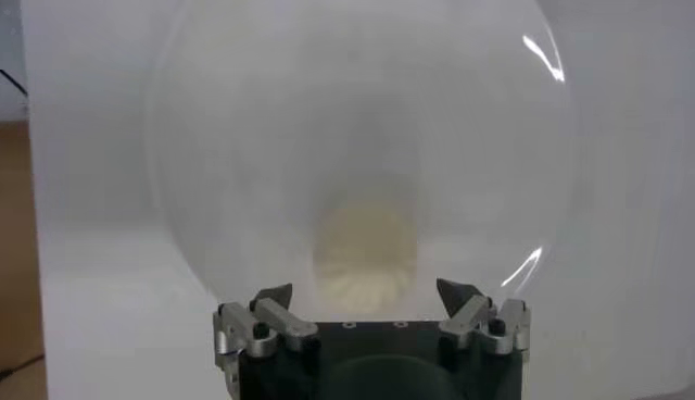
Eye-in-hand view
closer to camera: pixel x=671, y=298 or pixel x=313, y=130?
Answer:
pixel x=313, y=130
Looking from the camera, how much further away is pixel x=678, y=312 than pixel x=135, y=33? Answer in centimeters. Number only.
Answer:
13
What is the Euclidean distance between pixel x=313, y=130 and the bun seen at x=365, y=252? Answer in centimeters. Number only.
Answer:
10
how about the bun seen at x=365, y=252, is it farther than 60 cm from the camera
Answer yes or no.
Answer:
No
Please tell me the depth of pixel x=101, y=201 as seen from the camera. Answer in centimeters. Number only.
Answer:
24
Find which of pixel x=570, y=222 and pixel x=354, y=100 lies farther from the camera.
Answer:
pixel x=570, y=222
In three-dimensional space, how far apart are pixel x=570, y=222 and pixel x=678, y=312? Answer in centimeters. Number only.
Answer:
17
